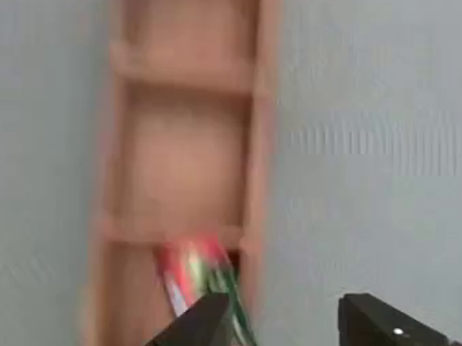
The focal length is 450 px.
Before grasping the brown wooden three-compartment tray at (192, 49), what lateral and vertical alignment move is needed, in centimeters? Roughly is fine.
left by 4 and up by 6
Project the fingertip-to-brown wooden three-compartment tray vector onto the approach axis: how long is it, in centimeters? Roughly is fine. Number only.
17
